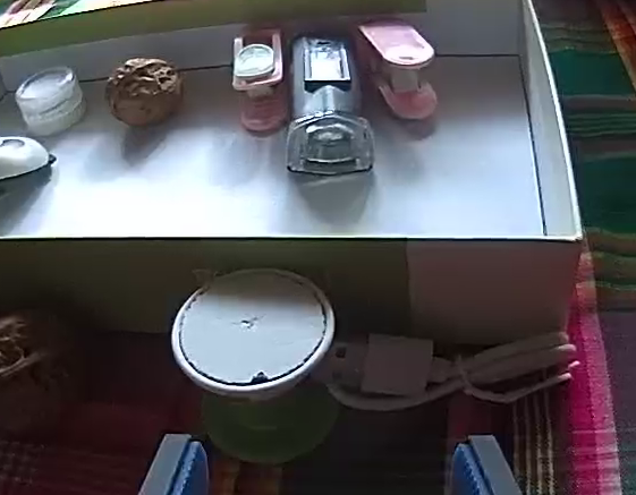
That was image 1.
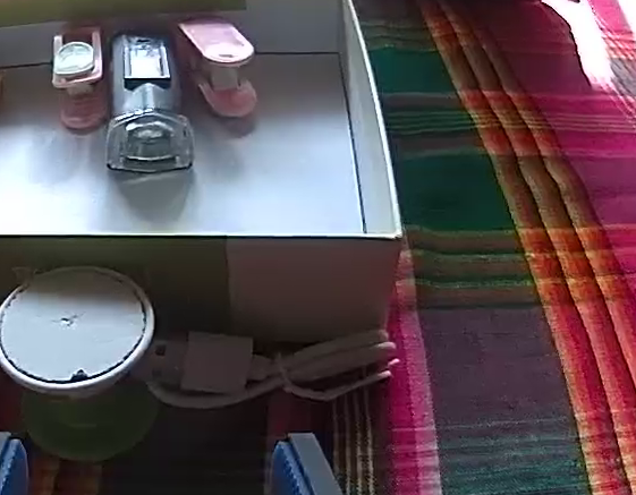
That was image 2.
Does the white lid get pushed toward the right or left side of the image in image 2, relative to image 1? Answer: Left.
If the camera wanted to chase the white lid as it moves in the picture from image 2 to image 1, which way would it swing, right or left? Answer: Right.
